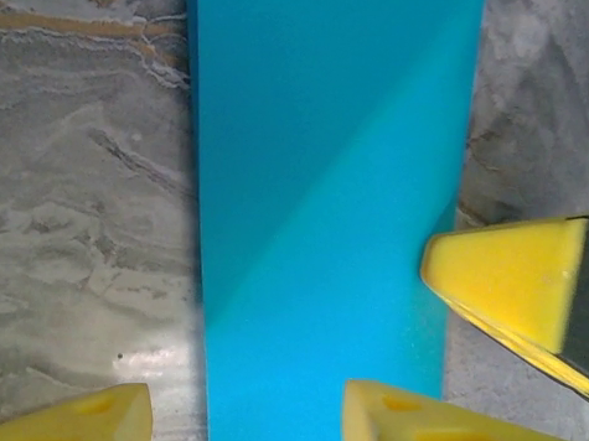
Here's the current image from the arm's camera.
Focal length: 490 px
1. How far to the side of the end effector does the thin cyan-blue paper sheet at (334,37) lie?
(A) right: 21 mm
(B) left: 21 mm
(A) right: 21 mm
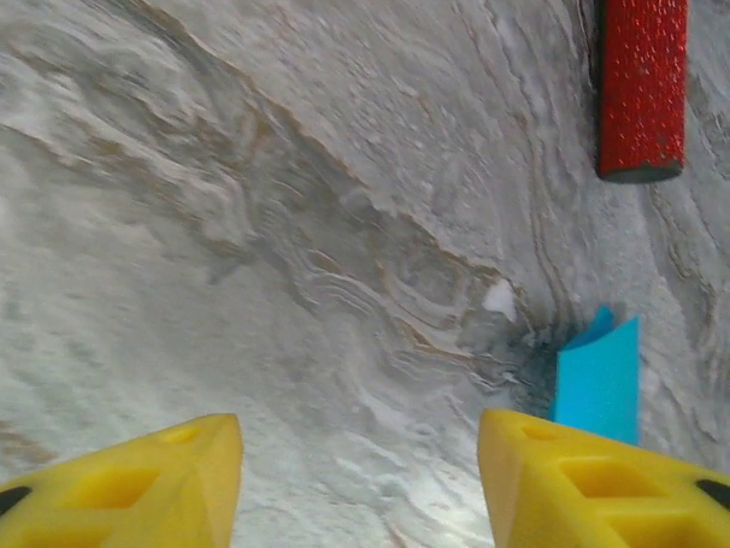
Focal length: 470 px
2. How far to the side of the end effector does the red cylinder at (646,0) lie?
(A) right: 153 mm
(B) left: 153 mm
(A) right: 153 mm
